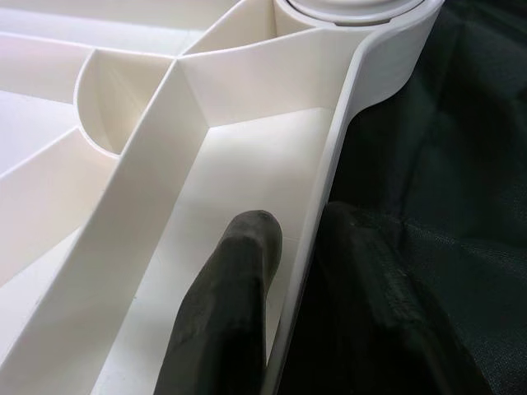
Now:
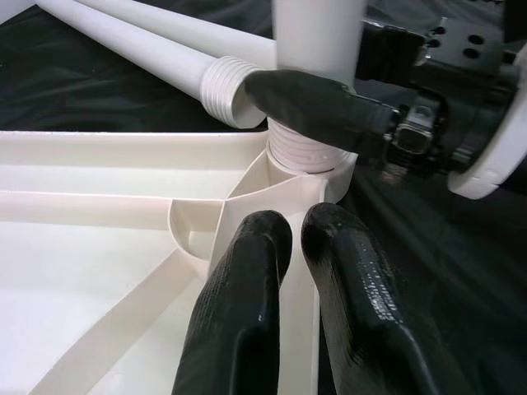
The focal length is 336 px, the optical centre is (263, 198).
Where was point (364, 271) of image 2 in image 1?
on the gripper
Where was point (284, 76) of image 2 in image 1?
out of view
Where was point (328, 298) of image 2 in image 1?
on the gripper
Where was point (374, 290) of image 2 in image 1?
on the gripper
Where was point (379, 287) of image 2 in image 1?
on the gripper
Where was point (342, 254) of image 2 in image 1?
on the gripper
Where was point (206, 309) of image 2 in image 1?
on the gripper
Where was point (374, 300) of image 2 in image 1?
on the gripper
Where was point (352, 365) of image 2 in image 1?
on the gripper
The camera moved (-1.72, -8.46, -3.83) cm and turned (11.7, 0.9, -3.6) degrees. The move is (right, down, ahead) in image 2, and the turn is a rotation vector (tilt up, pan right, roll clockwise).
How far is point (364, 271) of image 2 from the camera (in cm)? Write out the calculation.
Match in image 1: it moves with the camera, so can't triangulate
Depth ≈ 6.5 cm
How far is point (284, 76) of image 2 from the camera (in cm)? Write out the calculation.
Match in image 1: out of view, so can't triangulate
Depth ≈ 14.5 cm
